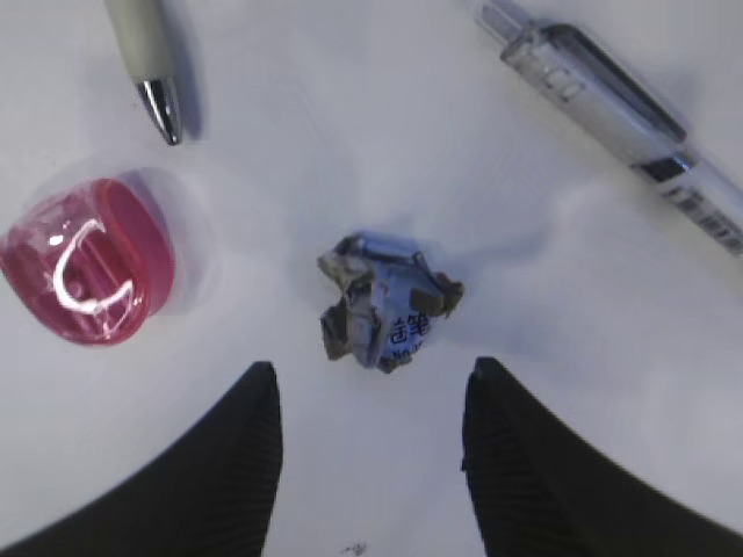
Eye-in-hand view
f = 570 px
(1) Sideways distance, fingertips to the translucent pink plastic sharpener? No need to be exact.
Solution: left by 3 inches
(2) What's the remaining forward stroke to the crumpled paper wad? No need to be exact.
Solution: approximately 1 inch
